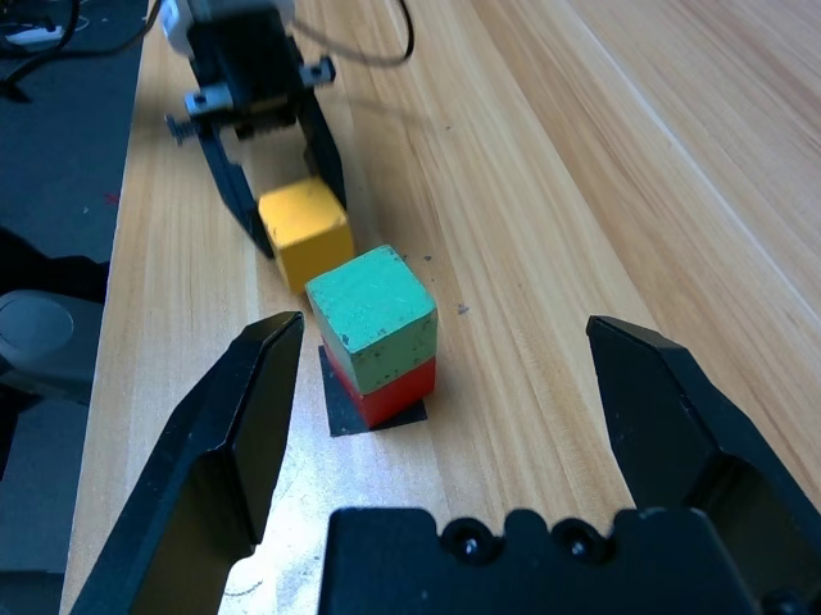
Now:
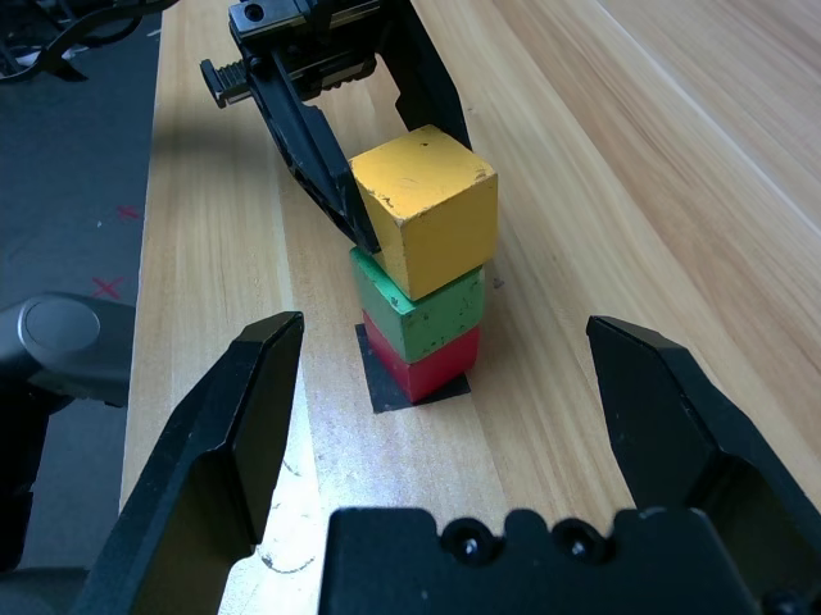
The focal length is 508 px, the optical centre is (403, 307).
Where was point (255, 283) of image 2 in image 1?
[223, 299]
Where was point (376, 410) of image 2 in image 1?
[333, 434]
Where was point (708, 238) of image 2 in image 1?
[671, 272]
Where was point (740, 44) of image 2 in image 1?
[719, 73]
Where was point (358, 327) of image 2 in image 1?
[320, 348]
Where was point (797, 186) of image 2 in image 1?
[761, 222]
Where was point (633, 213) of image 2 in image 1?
[600, 242]
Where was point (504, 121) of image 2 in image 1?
[482, 141]
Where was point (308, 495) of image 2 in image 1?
hidden
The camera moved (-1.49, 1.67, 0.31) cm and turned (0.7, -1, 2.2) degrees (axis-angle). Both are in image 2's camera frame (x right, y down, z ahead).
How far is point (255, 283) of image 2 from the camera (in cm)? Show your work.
Match in image 1: (223, 299)
Lens distortion: small
Without the rotation = (223, 299) rotated by (-0.7, 1, -2.2) degrees = (233, 312)
Parallax in y = 312 - 283 = 29 px
Pixels from centre = 312 - 307 = 5 px
Depth = (focal length × move down - pixels from centre × move ahead) / parallax = (508 × 1.67 - 5 × 0.31) / 29 = (848.36 - 1.55) / 29 = 846.81 / 29 = 29.2 cm
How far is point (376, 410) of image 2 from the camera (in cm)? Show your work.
Match in image 1: (333, 434)
Lens distortion: small
Without the rotation = (333, 434) rotated by (-0.7, 1, -2.2) degrees = (347, 443)
Parallax in y = 443 - 410 = 33 px
Pixels from centre = 443 - 307 = 136 px
Depth = (focal length × move down - pixels from centre × move ahead) / parallax = (508 × 1.67 - 136 × 0.31) / 33 = (848.36 - 42.16) / 33 = 806.2 / 33 = 24.4 cm
